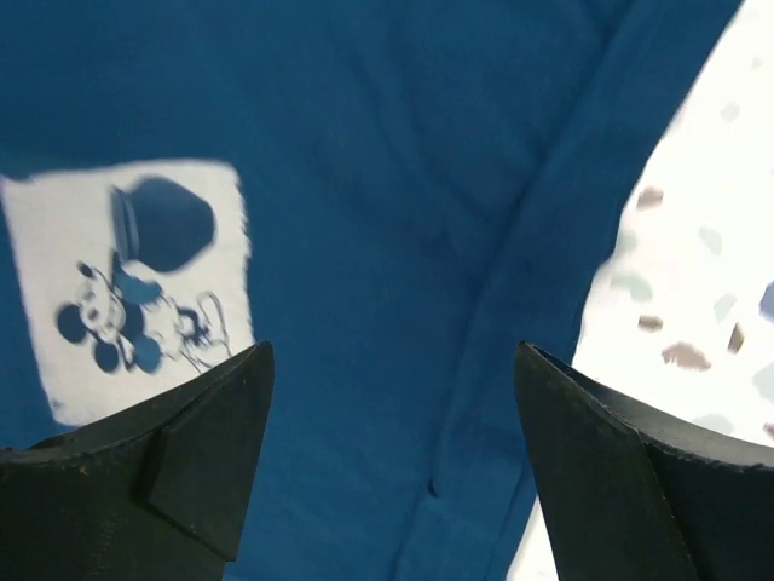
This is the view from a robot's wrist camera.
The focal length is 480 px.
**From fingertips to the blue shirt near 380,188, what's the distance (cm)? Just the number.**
11.8

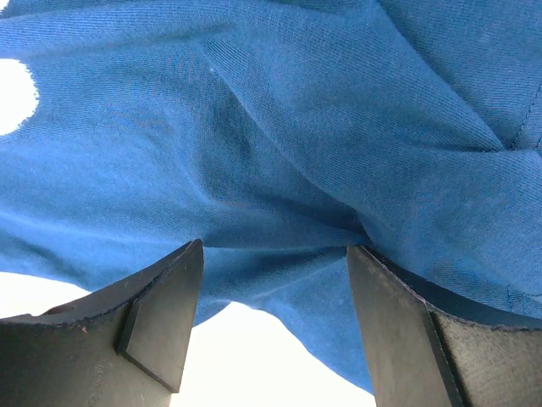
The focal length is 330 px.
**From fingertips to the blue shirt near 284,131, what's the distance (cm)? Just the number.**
5.3

